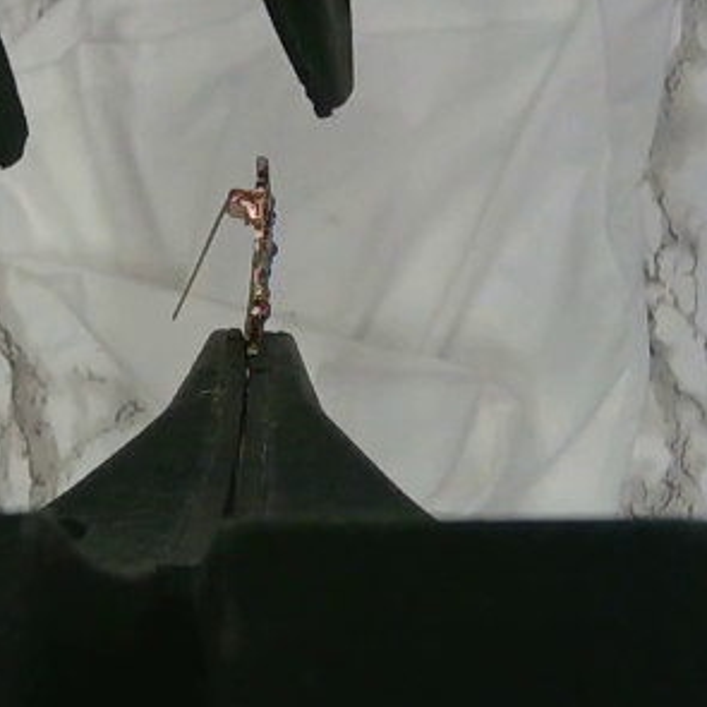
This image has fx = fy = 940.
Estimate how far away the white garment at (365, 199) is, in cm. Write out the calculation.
Real span ≈ 25.1 cm
Edges: (1, 172), (637, 220)
Span in pixels = √((637 - 1)² + (220 - 172)²) = 638 px
Depth = focal length × real span / span in pixels = 940 × 25.1 / 638 = 37.0 cm
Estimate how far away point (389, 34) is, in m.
0.352
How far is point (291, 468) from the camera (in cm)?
9.2
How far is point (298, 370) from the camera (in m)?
0.128
